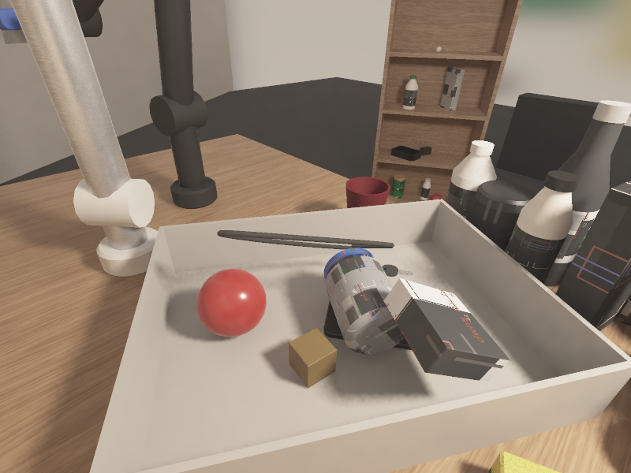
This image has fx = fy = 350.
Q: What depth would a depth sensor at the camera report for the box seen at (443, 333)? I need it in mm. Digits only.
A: 266
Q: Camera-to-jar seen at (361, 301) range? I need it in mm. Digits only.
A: 335
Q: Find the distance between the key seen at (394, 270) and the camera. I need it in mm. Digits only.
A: 482
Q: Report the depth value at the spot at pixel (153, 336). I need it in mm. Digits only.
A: 342
